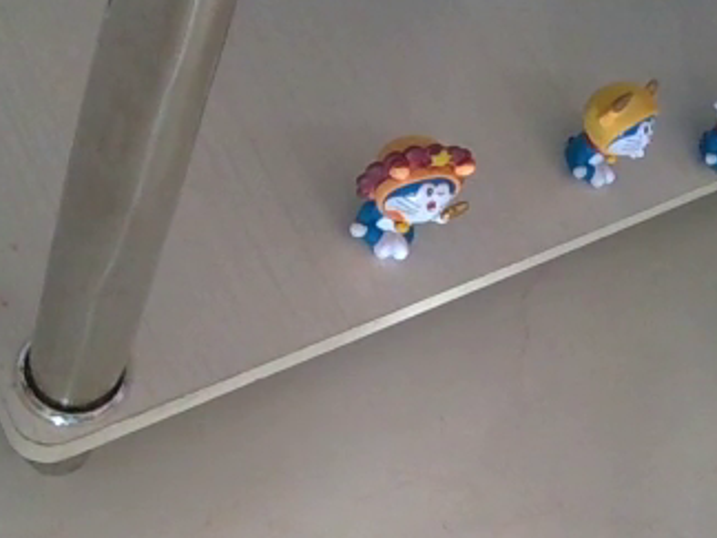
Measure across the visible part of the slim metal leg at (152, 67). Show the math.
True span: about 1.8 cm
Endpoints: (95, 50), (208, 84)
Apparent span = sqrt((208 - 95)^2 + (84 - 50)^2) = 118 px
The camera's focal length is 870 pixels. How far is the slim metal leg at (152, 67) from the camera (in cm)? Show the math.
Distance from the camera = focal length * true span / apparent span = 870 * 1.8 / 118 = 13.3 cm
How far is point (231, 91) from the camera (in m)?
0.311
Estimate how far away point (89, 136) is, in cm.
14.7
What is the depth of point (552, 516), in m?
0.356
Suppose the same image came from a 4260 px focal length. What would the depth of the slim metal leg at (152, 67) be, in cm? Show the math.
Distance from the camera = focal length * true span / apparent span = 4260 * 1.8 / 118 = 65.0 cm
